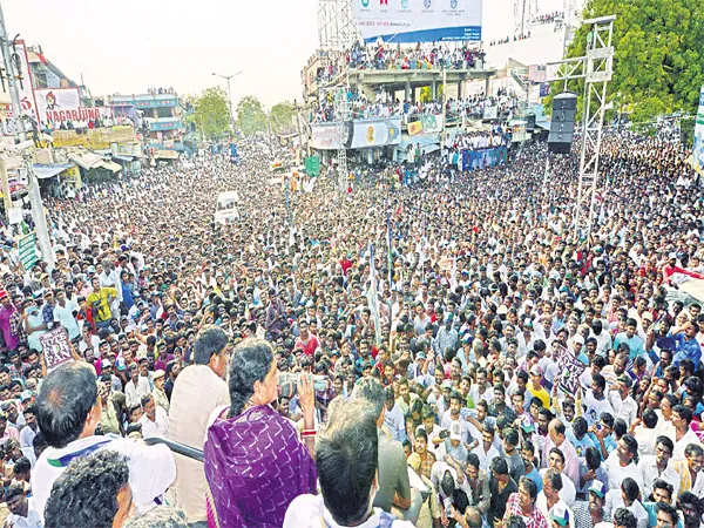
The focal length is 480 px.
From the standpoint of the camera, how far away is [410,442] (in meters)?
4.24

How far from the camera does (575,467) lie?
3545mm

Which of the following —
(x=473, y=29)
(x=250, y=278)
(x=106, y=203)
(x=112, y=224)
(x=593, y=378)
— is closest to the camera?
(x=593, y=378)

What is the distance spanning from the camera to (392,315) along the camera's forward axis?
7.30m

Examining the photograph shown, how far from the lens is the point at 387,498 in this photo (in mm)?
2076

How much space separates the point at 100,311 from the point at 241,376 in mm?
6349

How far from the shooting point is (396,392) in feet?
15.4

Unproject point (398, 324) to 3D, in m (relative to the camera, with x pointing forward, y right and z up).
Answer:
(6.51, 0.63, -0.82)

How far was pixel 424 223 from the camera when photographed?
12086 millimetres

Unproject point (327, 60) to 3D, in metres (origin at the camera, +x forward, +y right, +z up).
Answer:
(31.06, -1.55, 13.14)

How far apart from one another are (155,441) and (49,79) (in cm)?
4980

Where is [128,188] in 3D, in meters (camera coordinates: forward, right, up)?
(24.70, -11.47, 3.88)

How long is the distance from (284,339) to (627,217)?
9.23 m

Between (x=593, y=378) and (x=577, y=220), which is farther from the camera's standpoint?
(x=577, y=220)

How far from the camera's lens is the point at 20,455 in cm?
400

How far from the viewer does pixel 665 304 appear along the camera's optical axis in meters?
6.27

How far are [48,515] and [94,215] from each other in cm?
1769

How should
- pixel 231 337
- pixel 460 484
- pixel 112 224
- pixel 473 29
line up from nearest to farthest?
pixel 460 484 → pixel 231 337 → pixel 112 224 → pixel 473 29

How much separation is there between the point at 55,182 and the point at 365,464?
96.1 ft

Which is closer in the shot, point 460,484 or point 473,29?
point 460,484

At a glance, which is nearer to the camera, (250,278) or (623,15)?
(250,278)

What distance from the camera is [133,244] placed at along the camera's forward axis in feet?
38.9

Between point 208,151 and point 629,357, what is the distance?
55.7 m
